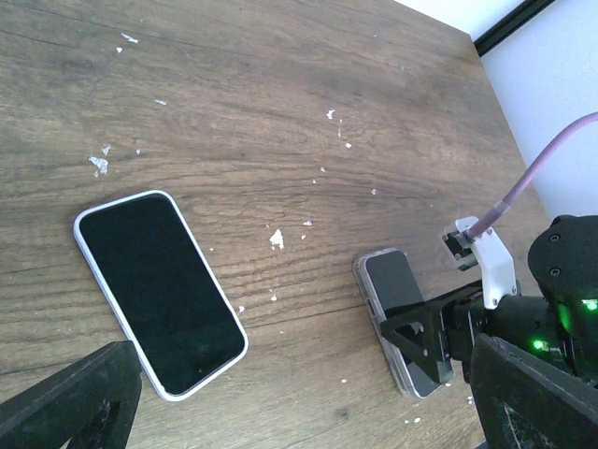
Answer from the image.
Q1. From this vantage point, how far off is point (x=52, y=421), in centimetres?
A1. About 6.4 centimetres

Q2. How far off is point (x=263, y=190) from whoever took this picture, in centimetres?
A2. About 36.6 centimetres

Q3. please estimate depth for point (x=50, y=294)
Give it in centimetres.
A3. About 24.3 centimetres

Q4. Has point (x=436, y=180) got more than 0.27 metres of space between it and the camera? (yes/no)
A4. Yes

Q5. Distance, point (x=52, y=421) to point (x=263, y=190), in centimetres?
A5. About 31.1 centimetres

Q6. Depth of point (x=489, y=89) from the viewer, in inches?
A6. About 30.2 inches

